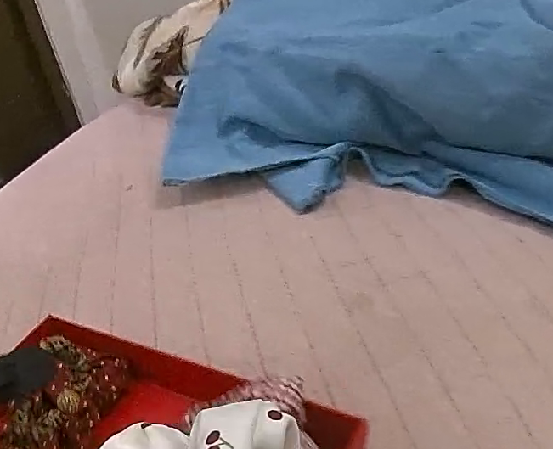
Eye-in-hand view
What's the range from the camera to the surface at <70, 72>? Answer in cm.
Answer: 111 cm
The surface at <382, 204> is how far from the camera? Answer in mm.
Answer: 471 mm
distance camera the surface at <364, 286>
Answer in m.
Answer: 0.38 m
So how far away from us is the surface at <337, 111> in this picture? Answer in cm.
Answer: 51 cm
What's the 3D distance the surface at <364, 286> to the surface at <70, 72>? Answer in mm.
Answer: 995 mm
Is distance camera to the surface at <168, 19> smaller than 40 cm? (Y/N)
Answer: N
